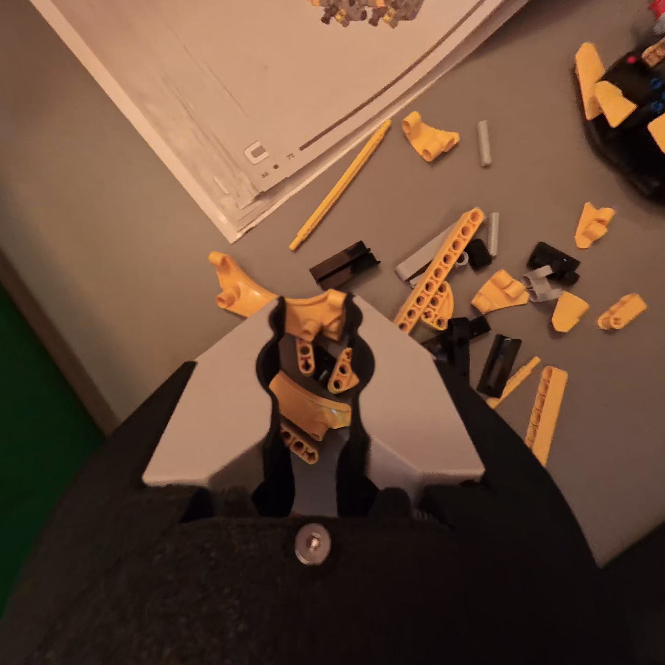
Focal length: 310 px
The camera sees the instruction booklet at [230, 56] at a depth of 162 millimeters.
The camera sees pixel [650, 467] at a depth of 172 millimeters.
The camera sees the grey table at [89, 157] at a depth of 159 millimeters.
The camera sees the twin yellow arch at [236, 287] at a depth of 156 millimeters.
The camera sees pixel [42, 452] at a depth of 118 millimeters.
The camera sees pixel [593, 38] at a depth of 175 millimeters.
